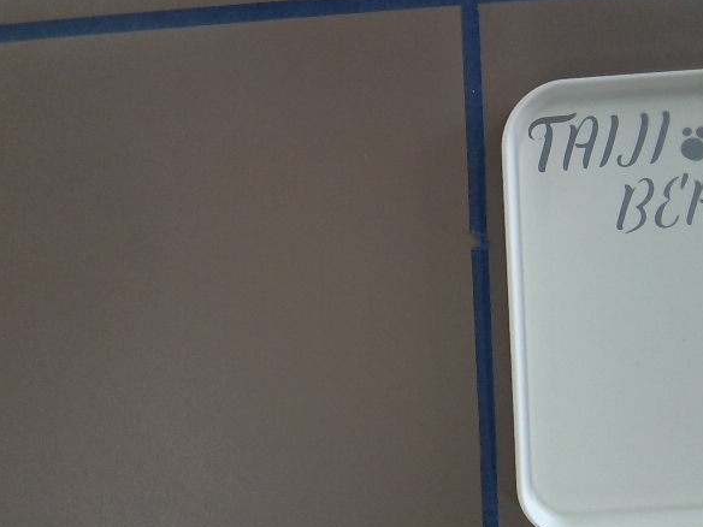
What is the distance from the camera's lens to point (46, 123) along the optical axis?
0.332m

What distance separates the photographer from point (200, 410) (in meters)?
0.346

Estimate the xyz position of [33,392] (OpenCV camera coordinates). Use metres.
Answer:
(-0.198, 0.080, 0.352)

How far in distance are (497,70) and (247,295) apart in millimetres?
193

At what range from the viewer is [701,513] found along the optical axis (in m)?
0.327

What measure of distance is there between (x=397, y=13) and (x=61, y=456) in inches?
13.23

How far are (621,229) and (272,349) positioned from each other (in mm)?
215

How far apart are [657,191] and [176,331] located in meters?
0.292

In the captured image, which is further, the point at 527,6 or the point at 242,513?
the point at 242,513

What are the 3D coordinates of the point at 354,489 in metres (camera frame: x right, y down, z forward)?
(0.002, 0.139, 0.344)

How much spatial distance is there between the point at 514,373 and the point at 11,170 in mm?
320

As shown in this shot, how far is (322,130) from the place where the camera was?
322 mm

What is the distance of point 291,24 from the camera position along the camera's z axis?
31.6 centimetres

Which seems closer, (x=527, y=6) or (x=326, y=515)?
(x=527, y=6)

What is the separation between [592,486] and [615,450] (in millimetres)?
26

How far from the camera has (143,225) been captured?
1.100ft

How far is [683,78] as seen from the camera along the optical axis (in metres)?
0.300

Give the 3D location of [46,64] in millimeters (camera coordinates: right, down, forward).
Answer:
(-177, -115, 328)

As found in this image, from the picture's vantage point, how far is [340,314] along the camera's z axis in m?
0.334

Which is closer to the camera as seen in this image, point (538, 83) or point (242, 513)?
point (538, 83)

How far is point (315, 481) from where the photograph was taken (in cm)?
34.6
